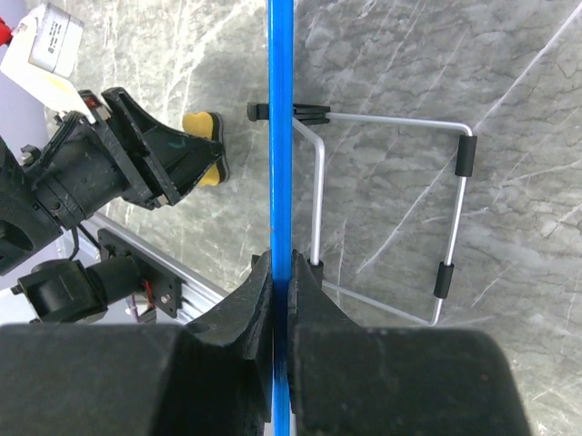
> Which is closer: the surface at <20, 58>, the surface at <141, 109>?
The surface at <20, 58>
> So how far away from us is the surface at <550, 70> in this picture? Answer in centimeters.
19.9 centimeters
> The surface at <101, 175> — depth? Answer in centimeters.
27.0 centimeters
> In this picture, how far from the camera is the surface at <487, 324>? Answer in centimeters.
26.0 centimeters
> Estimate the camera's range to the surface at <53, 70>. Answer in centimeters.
23.1 centimeters
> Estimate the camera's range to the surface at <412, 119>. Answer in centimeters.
24.8 centimeters
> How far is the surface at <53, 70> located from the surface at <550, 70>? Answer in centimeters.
30.5 centimeters
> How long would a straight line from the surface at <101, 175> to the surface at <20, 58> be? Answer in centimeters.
8.7 centimeters
